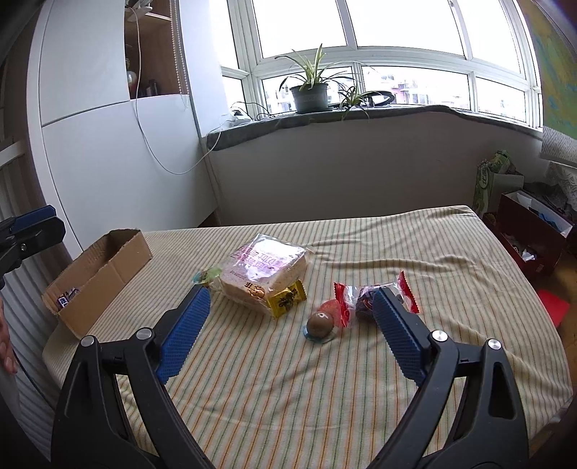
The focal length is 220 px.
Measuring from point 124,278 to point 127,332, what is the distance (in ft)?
0.444

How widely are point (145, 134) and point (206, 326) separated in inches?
24.32

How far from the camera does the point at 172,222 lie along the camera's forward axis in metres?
0.682

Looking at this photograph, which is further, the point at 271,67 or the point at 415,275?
the point at 271,67

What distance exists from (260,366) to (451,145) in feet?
2.811

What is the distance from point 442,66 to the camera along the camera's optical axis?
0.933m

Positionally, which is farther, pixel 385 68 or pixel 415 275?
pixel 385 68

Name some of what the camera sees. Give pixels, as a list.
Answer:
- small dark wrapped bar [67, 296]

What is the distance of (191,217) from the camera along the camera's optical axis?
2.578 ft

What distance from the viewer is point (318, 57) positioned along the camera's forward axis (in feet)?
2.054

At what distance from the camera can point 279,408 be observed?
0.466 ft

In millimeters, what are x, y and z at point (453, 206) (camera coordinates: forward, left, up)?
(345, -320, 41)

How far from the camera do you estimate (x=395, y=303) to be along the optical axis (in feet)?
0.286

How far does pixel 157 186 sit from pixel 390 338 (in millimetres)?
732

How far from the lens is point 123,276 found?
0.320 metres

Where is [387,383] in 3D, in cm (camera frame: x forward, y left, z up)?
(14.3, -8.4, -13.4)

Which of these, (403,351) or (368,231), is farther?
(368,231)

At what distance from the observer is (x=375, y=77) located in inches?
45.17
